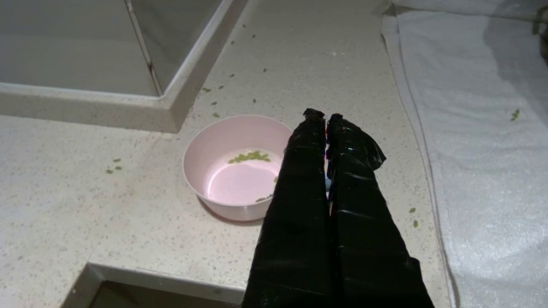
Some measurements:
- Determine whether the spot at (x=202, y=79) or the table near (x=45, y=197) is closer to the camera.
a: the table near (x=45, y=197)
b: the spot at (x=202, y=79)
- a
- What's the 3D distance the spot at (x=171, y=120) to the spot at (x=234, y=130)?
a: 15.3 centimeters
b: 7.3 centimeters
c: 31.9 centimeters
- b
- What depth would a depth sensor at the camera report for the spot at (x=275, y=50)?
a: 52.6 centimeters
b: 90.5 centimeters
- a
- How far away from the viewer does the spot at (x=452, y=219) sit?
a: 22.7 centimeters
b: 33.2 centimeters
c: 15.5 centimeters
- b
